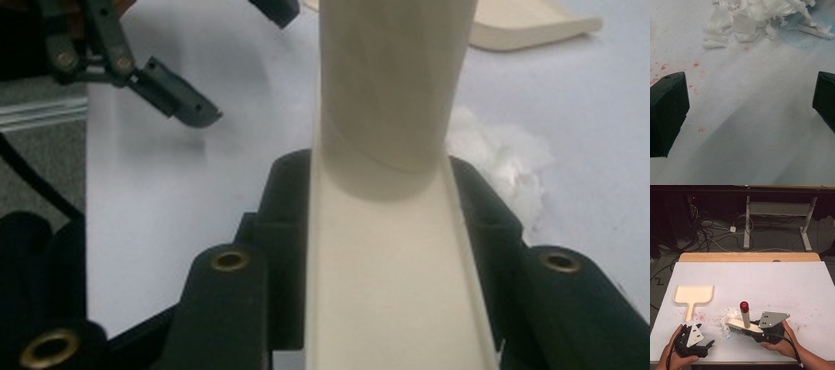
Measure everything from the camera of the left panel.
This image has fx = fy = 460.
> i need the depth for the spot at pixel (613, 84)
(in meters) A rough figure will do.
Maybe 0.28 m.
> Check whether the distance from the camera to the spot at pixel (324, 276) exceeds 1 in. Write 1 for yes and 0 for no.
1
